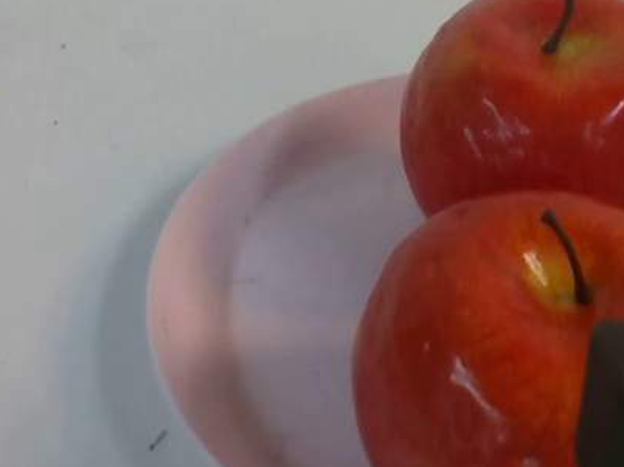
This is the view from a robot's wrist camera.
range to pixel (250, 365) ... 26.5 cm
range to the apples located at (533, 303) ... 18.0 cm
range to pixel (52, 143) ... 34.4 cm
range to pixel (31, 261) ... 30.2 cm
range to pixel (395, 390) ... 18.5 cm
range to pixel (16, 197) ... 32.5 cm
